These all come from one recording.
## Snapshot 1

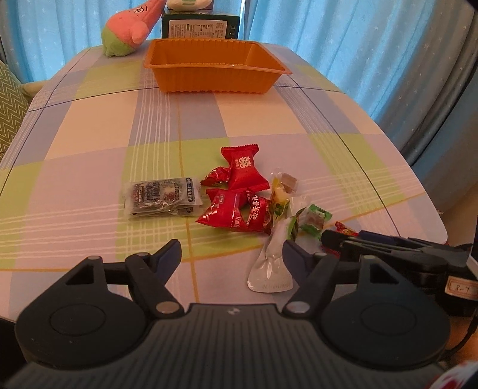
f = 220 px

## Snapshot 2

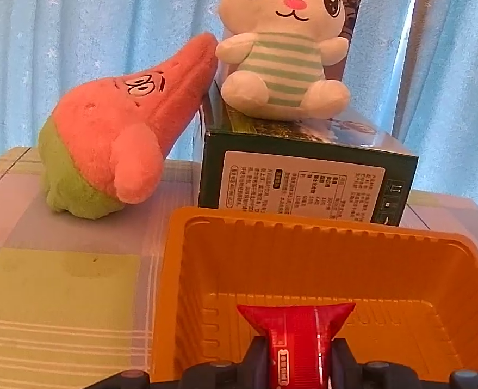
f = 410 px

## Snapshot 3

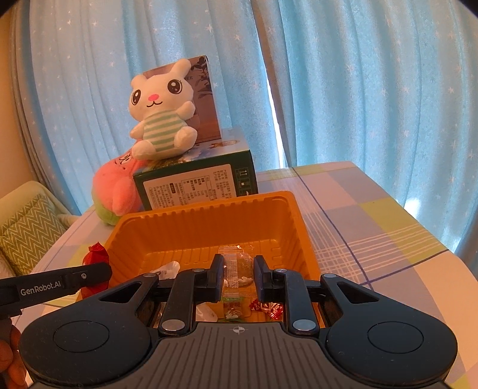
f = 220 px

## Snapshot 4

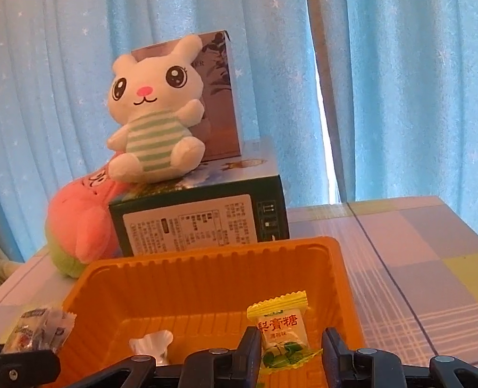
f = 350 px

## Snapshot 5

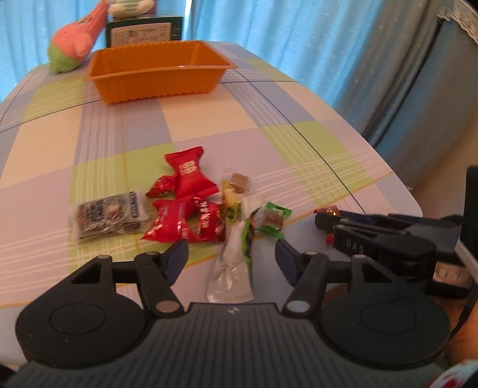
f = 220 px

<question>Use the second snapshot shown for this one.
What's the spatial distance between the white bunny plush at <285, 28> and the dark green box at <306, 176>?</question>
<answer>5.4 in</answer>
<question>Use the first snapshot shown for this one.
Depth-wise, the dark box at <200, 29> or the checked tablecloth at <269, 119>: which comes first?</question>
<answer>the checked tablecloth</answer>
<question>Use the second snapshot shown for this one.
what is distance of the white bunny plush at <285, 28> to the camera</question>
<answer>13.5 in</answer>
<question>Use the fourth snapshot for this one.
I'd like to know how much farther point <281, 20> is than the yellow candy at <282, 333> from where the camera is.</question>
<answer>16.4 in</answer>
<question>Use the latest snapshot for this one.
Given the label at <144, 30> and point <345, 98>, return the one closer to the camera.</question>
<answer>the label at <144, 30></answer>
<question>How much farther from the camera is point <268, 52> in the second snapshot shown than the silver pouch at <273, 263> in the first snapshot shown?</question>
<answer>5.6 in</answer>
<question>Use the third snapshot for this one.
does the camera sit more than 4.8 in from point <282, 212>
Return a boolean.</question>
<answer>true</answer>
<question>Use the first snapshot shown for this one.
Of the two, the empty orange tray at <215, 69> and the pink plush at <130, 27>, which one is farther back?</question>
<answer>the pink plush</answer>
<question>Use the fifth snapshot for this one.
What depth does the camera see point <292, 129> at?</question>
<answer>15.2 in</answer>
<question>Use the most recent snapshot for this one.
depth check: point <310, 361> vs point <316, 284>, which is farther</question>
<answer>point <316, 284></answer>
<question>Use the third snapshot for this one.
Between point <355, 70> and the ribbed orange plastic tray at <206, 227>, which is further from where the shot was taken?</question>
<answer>point <355, 70></answer>
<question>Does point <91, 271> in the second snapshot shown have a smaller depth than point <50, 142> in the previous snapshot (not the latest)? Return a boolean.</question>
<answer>true</answer>
